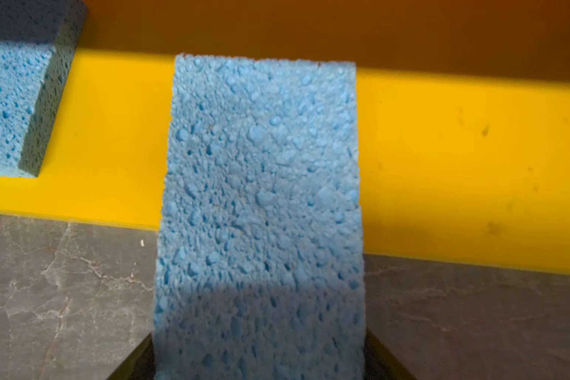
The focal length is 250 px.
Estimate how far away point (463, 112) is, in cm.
14.6
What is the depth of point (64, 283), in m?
0.14
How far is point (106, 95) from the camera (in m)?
0.15
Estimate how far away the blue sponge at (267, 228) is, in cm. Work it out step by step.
Physical size ≈ 7.2 cm
Edge pixels: (161, 224), (362, 232)
Size in the image = √((362 - 161)² + (232 - 224)²) = 201 px
Distance = focal length × physical size / size in the image = 250 × 7.2 / 201 = 9.0 cm
